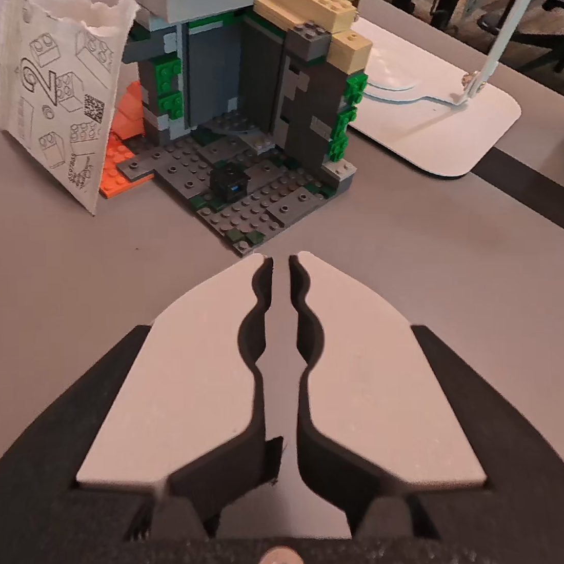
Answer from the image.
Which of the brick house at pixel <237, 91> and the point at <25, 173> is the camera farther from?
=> brick house at pixel <237, 91>
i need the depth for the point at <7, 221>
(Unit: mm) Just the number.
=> 219
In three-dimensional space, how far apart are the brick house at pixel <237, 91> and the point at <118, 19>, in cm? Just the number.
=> 10.0
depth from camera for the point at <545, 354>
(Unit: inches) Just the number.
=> 8.8
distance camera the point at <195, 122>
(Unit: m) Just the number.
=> 0.272
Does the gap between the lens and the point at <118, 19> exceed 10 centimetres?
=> yes
